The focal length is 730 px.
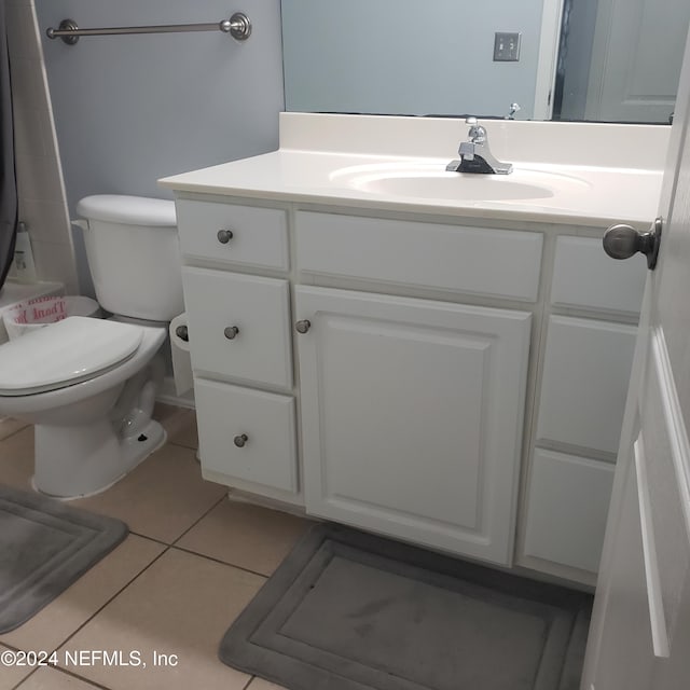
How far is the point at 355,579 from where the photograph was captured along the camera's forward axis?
5.23 feet

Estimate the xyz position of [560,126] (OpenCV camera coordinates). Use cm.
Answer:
(47, -47, 158)

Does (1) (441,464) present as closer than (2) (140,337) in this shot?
Yes

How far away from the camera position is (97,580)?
1.61m

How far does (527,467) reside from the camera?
4.51ft

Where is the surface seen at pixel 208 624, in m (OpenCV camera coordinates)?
(-0.28, 0.57, 1.48)

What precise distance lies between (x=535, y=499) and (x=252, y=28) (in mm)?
1290

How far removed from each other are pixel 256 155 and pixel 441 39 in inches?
21.2

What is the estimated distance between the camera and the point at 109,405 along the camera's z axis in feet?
6.17

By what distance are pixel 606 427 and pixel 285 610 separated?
0.74 metres

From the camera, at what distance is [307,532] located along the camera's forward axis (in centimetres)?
174

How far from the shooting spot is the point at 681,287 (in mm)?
641

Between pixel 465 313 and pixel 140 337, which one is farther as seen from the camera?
pixel 140 337

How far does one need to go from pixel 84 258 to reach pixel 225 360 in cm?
97

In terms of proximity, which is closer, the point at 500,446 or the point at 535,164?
the point at 500,446

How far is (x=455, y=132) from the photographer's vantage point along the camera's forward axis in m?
1.68

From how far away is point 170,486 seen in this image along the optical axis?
1949mm

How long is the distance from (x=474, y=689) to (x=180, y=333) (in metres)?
1.05

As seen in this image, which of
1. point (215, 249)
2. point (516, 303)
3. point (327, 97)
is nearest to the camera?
point (516, 303)

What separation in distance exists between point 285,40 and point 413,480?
3.59ft

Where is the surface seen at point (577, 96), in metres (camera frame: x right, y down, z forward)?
(0.49, -0.53, 1.56)

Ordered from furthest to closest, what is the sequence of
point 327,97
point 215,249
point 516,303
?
point 327,97, point 215,249, point 516,303

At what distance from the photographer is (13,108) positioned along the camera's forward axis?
7.07 feet
